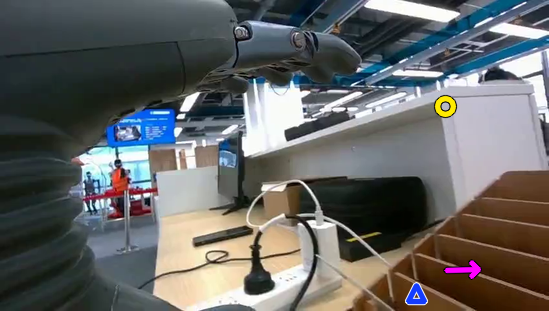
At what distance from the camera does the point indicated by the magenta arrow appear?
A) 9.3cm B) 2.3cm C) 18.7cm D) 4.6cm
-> C) 18.7cm
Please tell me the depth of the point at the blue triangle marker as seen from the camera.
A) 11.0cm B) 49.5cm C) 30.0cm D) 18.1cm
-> D) 18.1cm
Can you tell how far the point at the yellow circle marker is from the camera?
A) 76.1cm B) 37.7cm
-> B) 37.7cm
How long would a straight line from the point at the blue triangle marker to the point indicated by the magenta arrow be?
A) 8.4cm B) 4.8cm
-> B) 4.8cm
